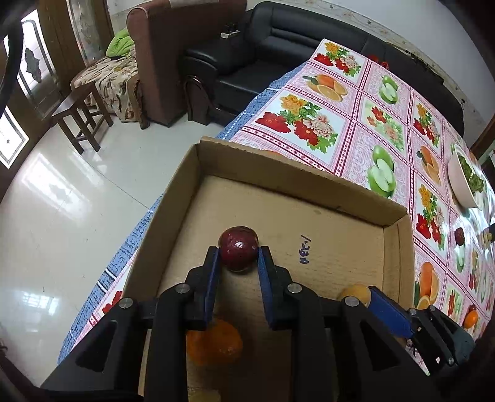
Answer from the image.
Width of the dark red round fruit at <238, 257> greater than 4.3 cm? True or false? False
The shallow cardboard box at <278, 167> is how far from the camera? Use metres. Roughly 0.137 m from the viewpoint.
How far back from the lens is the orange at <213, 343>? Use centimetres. Somewhere near 8.2 cm.
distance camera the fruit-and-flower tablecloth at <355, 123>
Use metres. Close to 0.220 m.
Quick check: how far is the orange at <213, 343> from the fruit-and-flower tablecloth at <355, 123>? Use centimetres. That's roughly 29.8 cm.
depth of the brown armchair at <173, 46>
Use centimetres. Looks like 77.1 cm.
